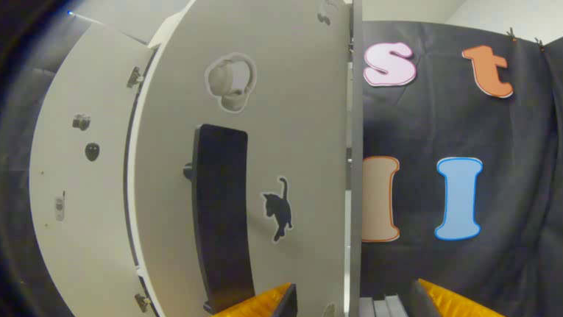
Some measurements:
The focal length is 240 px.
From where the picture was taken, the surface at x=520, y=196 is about 18.5 inches away.
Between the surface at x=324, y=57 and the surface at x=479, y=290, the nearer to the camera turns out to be the surface at x=324, y=57.
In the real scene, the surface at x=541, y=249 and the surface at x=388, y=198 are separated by 27.3 inches, point to point.
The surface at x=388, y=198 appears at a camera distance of 26.7 inches.
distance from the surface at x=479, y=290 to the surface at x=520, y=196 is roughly 17.3 inches
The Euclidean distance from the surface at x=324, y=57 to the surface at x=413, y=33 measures 29.6 inches.
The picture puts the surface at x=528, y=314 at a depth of 12.3 inches.
